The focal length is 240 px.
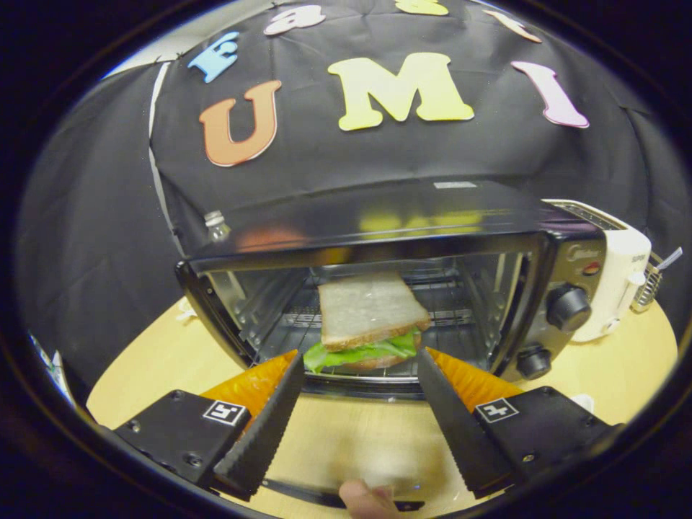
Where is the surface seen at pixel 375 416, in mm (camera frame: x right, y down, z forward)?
(29, 184, 187)

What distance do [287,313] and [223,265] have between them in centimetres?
17.1

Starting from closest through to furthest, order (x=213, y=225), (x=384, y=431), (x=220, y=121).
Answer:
(x=384, y=431) < (x=213, y=225) < (x=220, y=121)

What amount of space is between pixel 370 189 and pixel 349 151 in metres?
0.13

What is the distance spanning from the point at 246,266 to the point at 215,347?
0.31m

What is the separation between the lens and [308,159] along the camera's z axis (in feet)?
1.84

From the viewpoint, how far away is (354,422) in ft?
0.61

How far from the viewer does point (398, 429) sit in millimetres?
165

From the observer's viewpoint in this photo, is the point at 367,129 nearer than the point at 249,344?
No

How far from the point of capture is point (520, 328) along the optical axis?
0.13m

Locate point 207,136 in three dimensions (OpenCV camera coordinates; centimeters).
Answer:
(-41.9, -42.4, 51.2)

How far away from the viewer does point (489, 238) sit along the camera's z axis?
10.4cm

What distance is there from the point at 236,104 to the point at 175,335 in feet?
2.40

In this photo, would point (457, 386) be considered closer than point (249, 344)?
Yes

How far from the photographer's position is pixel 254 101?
0.48 meters

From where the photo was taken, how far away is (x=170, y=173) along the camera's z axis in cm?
52.9

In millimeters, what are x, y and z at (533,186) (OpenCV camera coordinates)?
(511, -233, 450)

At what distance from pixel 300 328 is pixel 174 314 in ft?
1.52

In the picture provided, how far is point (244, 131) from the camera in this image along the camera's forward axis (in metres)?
0.52

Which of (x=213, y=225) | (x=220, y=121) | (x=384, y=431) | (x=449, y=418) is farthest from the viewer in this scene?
(x=220, y=121)

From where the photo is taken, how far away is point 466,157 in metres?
0.49

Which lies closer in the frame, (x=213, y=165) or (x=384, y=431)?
(x=384, y=431)

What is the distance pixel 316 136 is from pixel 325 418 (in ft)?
2.17
